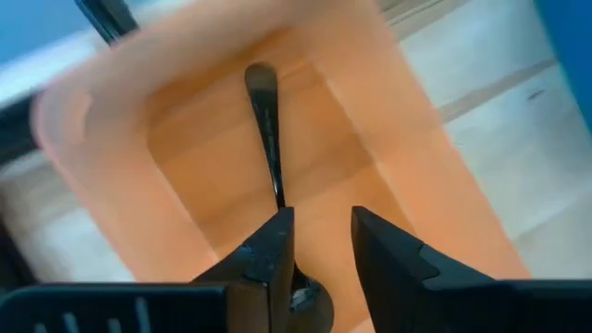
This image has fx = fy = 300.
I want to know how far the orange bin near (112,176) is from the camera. ~0.167 metres
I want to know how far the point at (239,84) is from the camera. ~0.174 metres
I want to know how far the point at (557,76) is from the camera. ~0.196 metres
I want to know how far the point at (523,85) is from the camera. ~0.194 metres
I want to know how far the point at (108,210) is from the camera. ~0.168 metres
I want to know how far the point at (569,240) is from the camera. ~0.198 metres
